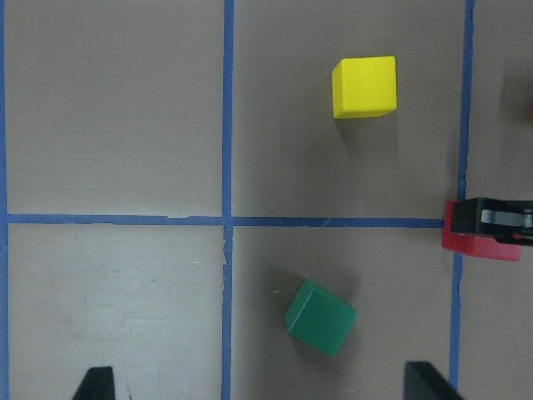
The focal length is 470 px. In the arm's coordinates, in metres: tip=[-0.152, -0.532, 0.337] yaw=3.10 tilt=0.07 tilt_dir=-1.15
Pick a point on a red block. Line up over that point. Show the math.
Red block: pixel (474, 246)
Spot straight below the gripper: (241, 245)
Offset right in the image: about 0.214 m
Offset up in the image: about 0.006 m
Image right, in the arm's axes = (cos(yaw), sin(yaw)) = (cos(3.10), sin(3.10)) = (-0.999, 0.042)
Image up, in the arm's axes = (-sin(yaw), cos(yaw)) = (-0.042, -0.999)
Move = offset right * image right + offset up * image up = 0.214 * (-0.999, 0.042) + 0.006 * (-0.042, -0.999) = (-0.214, 0.003) m
New position = tip + move = (-0.152, -0.532) + (-0.214, 0.003) = (-0.366, -0.529) m
Distance to move = sqrt((-0.214)^2 + 0.003^2) = 0.214 m
Lined up to begin with (within 0.02 m)? 0.214 >= 0.02, so no
